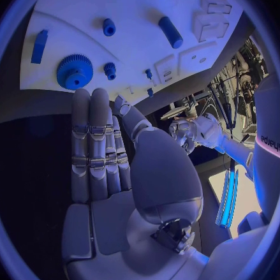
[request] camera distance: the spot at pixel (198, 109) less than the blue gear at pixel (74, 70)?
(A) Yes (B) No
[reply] (B) No
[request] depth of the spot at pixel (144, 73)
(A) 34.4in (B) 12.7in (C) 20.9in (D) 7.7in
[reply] (D) 7.7in
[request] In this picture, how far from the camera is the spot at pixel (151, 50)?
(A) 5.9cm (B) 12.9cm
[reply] (B) 12.9cm
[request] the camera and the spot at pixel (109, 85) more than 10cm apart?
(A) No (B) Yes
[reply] (B) Yes
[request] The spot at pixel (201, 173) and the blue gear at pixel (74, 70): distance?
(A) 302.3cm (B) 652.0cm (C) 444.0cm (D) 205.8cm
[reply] (A) 302.3cm
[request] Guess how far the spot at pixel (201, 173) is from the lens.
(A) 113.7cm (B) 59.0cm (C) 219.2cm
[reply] (C) 219.2cm
